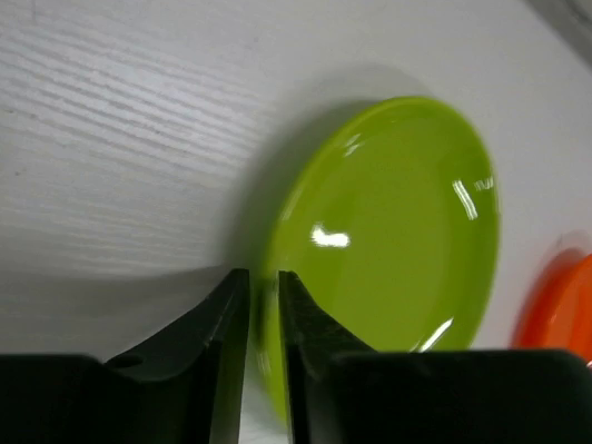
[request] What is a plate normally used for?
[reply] Serving or holding food
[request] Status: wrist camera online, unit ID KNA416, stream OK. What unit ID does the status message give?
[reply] KNA416
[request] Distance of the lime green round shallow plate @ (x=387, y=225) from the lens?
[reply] 18.6 centimetres
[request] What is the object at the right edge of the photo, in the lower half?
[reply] It is a shiny orange object with a curved rim, only partly in view.
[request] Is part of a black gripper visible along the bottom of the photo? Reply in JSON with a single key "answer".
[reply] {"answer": "yes"}
